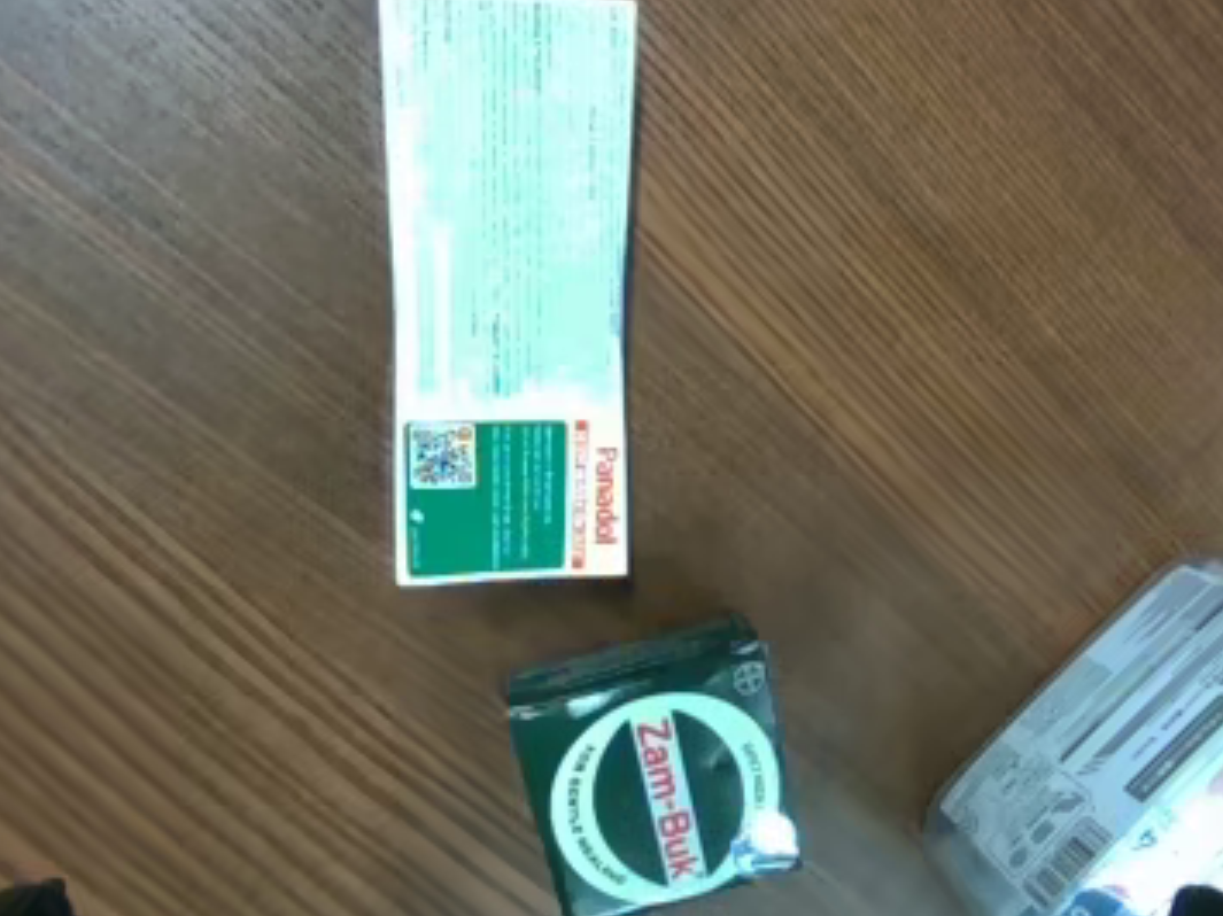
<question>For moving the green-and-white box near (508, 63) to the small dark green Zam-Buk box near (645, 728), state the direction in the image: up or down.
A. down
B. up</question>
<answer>A</answer>
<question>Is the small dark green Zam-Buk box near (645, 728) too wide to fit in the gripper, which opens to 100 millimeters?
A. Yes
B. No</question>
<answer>B</answer>
